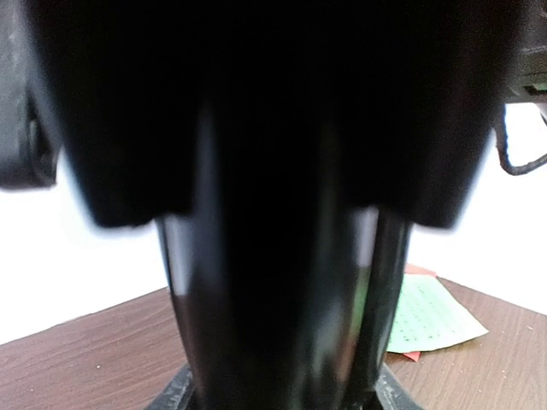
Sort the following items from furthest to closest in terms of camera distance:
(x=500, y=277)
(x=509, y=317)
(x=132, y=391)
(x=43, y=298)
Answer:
(x=500, y=277)
(x=509, y=317)
(x=43, y=298)
(x=132, y=391)

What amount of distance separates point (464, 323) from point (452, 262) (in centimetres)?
21.3

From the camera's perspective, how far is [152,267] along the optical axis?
0.49 m

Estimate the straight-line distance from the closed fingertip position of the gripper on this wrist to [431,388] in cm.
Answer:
32.7

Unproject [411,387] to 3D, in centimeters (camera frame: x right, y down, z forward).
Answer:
(16.7, 22.4, 29.8)

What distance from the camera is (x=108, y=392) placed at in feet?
0.89

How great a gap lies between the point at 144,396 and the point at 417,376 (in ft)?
1.16

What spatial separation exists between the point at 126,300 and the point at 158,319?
0.09 m

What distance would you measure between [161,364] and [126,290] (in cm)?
18.3

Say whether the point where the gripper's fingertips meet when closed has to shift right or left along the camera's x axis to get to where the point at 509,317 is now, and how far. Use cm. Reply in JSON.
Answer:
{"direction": "right", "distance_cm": 42.4}

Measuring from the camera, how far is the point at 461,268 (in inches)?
21.72

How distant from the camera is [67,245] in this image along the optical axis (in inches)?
14.81

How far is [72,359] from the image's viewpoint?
30.8 centimetres

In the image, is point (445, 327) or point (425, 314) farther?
point (425, 314)

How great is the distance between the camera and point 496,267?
49.4 centimetres

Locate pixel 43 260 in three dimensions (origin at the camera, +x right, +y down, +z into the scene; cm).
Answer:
(-38.3, 7.6, 34.8)

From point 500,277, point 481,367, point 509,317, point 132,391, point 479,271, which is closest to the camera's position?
point 132,391

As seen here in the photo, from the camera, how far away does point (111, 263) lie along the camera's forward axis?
0.43 metres

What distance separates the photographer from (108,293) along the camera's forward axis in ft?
1.43

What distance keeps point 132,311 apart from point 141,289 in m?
0.05

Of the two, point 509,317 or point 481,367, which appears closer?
point 481,367

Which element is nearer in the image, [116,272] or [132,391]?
[132,391]

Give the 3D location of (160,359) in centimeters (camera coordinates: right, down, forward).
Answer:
(-17.0, 20.4, 34.3)

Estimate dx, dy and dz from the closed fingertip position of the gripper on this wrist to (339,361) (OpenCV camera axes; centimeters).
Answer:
(1.1, -2.1, -3.9)

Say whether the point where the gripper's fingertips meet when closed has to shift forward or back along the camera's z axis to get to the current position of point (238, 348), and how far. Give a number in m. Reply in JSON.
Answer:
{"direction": "back", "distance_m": 0.043}

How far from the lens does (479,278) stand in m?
0.51

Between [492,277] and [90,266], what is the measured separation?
2.586ft
